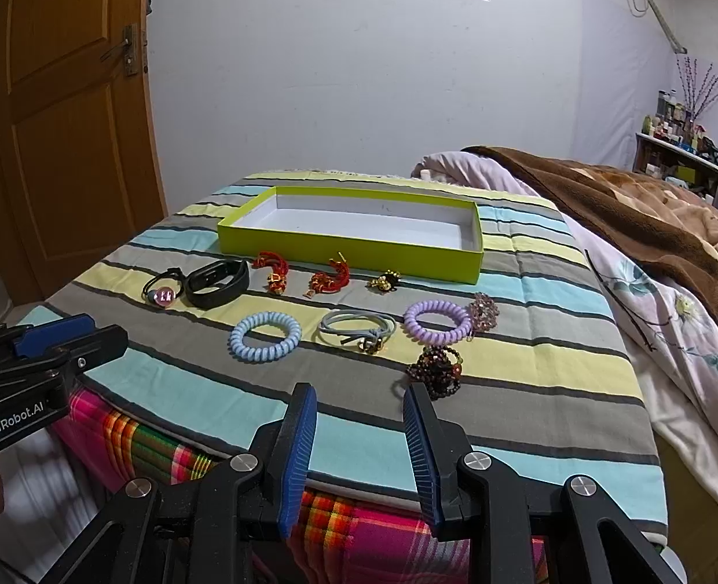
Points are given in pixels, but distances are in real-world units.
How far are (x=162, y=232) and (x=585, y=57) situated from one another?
6.988 ft

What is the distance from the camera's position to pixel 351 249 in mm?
338

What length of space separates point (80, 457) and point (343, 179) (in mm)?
572

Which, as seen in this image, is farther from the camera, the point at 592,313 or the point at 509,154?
the point at 509,154

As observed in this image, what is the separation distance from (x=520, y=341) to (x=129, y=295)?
1.188ft

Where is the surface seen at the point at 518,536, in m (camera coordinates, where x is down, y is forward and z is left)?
(0.046, 0.051, -0.030)

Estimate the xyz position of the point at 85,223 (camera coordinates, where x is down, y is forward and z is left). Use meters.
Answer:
(-0.272, 1.039, 1.031)

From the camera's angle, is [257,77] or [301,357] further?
[257,77]

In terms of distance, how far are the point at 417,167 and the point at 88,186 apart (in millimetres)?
1131

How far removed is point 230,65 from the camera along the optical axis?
1159 millimetres

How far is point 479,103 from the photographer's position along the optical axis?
1.429 metres

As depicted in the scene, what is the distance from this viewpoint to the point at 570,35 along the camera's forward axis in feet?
4.121

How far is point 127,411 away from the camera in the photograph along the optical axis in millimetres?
188

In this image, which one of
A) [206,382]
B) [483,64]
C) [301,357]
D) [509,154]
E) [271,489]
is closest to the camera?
[271,489]

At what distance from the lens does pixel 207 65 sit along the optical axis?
1.137m

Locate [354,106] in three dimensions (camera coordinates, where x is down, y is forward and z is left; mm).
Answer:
(-777, 1357, 17)

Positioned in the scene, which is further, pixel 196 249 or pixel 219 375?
pixel 196 249

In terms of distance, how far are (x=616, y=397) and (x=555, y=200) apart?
0.601 metres

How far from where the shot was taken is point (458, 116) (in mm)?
1451

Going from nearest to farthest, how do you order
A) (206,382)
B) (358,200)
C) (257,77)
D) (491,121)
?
(206,382) < (358,200) < (257,77) < (491,121)

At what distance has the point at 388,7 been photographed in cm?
112.8

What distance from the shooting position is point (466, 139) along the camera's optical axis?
152.1 centimetres

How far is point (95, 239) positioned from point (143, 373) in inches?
48.63
